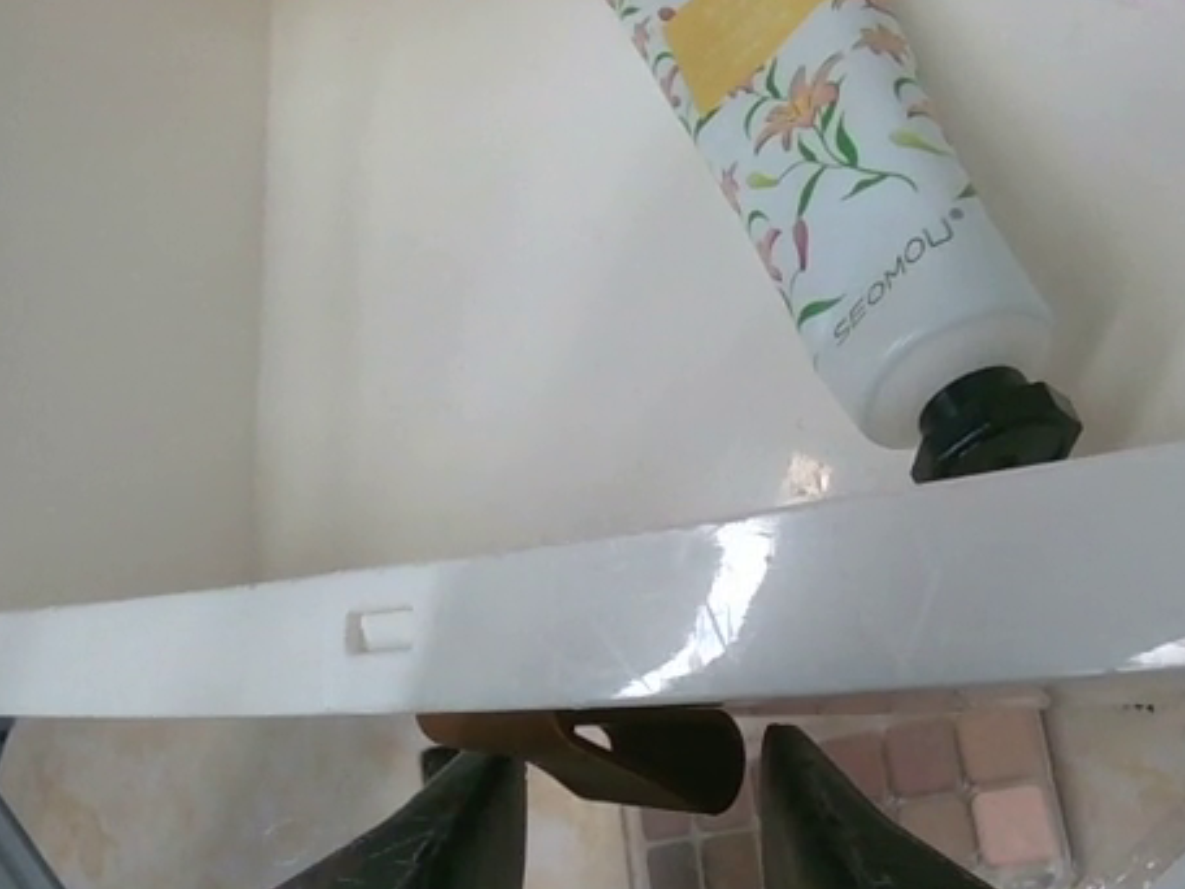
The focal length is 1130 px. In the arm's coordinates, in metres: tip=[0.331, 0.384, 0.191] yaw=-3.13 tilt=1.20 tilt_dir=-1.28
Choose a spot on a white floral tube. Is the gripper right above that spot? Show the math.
White floral tube: at (767, 37)
Where the gripper would land: (644, 747)
Offset right in the picture ≈ 0.028 m
Offset up in the picture ≈ 0.088 m
Picture right, in the arm's axes = (cos(yaw), sin(yaw)) = (cos(-3.13), sin(-3.13)) = (-1.000, -0.012)
Picture up, in the arm's axes = (-sin(yaw), cos(yaw)) = (0.012, -1.000)
Move = offset right × picture right + offset up × picture up = 0.028 × (-1.000, -0.012) + 0.088 × (0.012, -1.000) = (-0.027, -0.088) m
Goal = tip + move = (0.331, 0.384) + (-0.027, -0.088) = (0.304, 0.296) m
Distance to move = √((-0.027)² + (-0.088)²) = 0.092 m
Lined up (within 0.02 m)? 0.092 ≥ 0.02, so no
